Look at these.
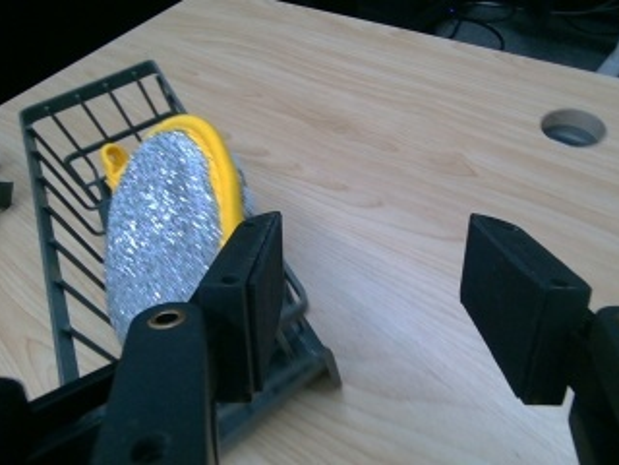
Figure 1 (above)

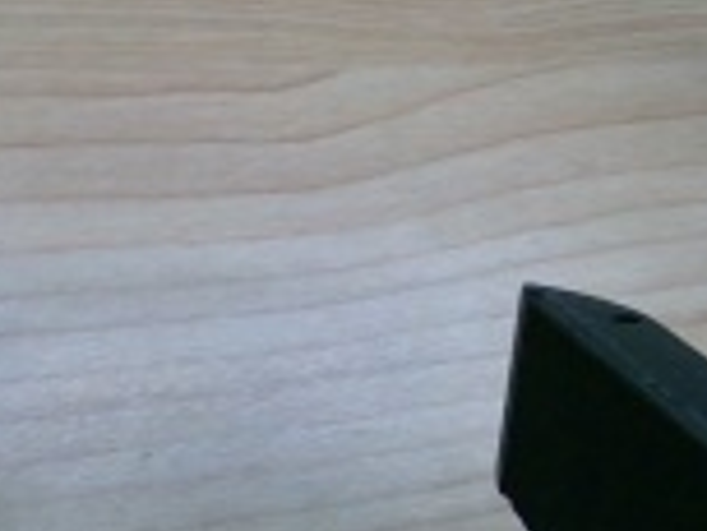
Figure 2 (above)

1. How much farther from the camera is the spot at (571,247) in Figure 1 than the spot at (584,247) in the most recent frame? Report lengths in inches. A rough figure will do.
4 inches
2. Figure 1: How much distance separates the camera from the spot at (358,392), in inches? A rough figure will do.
9 inches
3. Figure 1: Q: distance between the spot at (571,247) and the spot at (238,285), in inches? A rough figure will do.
10 inches
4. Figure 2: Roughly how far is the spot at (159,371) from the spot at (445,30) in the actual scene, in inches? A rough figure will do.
3 inches
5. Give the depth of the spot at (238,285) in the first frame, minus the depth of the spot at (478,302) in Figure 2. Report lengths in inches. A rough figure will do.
-3 inches
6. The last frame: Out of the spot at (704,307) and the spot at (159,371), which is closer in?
the spot at (159,371)
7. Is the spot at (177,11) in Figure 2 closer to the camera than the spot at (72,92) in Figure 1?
yep
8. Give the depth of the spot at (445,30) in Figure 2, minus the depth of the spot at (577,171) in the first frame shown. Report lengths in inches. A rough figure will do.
-5 inches
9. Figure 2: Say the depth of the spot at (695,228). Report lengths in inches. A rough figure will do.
7 inches
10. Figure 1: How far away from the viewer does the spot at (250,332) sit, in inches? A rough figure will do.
3 inches
